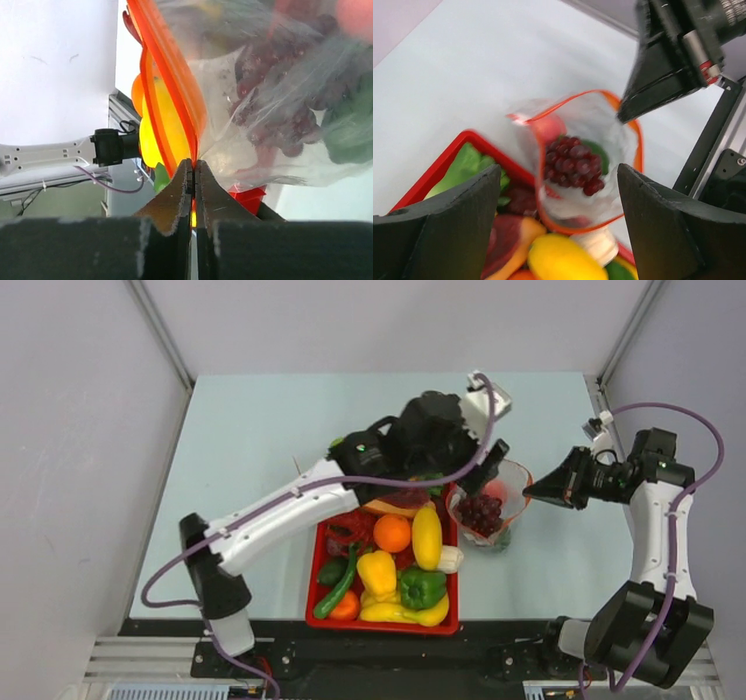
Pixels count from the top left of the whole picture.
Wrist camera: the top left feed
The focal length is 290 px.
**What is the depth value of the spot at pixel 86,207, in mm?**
1193 millimetres

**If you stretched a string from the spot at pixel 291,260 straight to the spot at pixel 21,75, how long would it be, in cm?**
97.9 centimetres

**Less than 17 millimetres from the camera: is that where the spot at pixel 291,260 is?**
no

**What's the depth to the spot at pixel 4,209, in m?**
1.001 metres

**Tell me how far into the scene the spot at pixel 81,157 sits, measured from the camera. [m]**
0.642 metres

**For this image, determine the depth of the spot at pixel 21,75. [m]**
0.859 metres

